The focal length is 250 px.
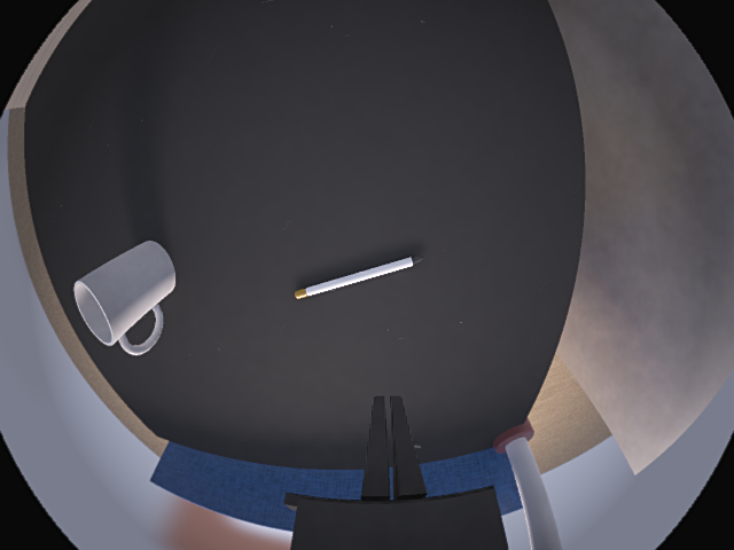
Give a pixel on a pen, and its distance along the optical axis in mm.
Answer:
(357, 276), 216 mm

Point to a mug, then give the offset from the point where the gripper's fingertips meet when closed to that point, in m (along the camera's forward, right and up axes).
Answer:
(126, 295), offset (0.022, -0.230, 0.051)

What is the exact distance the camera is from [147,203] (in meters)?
0.188

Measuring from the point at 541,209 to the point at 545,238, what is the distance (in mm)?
32

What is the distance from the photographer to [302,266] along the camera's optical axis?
0.721 feet

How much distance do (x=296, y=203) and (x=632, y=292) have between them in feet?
1.947

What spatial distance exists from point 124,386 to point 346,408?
579 millimetres

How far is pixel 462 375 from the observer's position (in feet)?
0.921

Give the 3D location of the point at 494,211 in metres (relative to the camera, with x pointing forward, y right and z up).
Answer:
(0.196, 0.114, 0.057)

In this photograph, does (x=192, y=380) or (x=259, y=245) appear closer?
(x=259, y=245)

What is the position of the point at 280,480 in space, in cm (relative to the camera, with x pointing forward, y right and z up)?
(44.0, -21.5, -51.2)

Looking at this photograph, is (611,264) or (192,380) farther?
(611,264)

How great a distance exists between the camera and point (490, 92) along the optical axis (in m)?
0.151

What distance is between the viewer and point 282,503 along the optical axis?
38.0 centimetres

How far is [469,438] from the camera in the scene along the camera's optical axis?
1.182ft

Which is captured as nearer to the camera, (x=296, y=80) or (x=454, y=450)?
(x=296, y=80)

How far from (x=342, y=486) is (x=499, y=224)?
60.6cm

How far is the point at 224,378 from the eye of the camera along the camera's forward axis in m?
0.293

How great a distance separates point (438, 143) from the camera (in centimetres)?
17.4
